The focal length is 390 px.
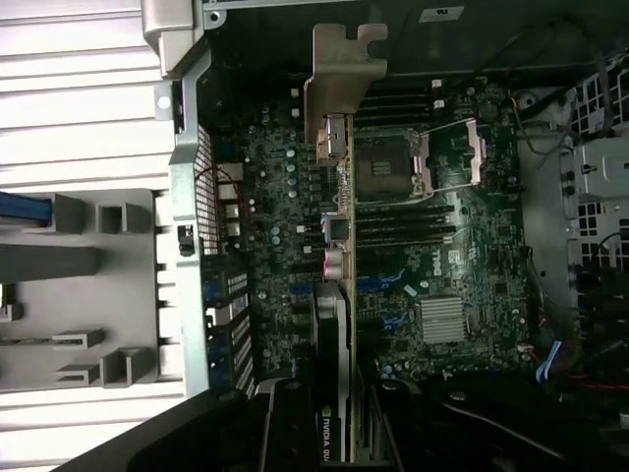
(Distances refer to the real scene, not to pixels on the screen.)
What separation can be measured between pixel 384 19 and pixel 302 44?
7.0cm

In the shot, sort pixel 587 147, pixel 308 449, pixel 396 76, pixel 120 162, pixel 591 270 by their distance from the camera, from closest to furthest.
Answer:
pixel 308 449 → pixel 587 147 → pixel 591 270 → pixel 396 76 → pixel 120 162

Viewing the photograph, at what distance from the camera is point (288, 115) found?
396 mm

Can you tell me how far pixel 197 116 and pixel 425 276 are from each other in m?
0.263

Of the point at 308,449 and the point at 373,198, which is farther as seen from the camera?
the point at 373,198

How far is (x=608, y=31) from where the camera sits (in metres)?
0.334

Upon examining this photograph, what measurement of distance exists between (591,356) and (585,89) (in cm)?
26.2

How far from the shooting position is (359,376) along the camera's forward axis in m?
0.131

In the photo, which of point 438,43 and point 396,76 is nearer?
point 438,43

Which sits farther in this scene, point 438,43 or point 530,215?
point 530,215

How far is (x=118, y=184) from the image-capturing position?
416 mm

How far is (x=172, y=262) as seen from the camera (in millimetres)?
414

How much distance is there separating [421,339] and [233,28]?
0.325 meters

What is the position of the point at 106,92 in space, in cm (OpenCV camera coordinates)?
(-22.6, -16.2, 41.8)

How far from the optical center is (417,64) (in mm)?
371

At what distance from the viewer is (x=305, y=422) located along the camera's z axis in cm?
8.7

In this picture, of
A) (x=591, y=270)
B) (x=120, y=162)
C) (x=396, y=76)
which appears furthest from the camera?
(x=120, y=162)

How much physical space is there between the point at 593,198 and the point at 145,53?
0.463 meters

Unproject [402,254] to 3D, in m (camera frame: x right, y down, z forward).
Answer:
(0.090, 0.013, 0.394)

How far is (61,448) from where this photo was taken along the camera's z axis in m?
0.409

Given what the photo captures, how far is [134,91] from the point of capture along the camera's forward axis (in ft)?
1.370

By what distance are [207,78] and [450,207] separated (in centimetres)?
25.8

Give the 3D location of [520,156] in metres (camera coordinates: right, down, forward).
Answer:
(0.217, -0.088, 0.402)
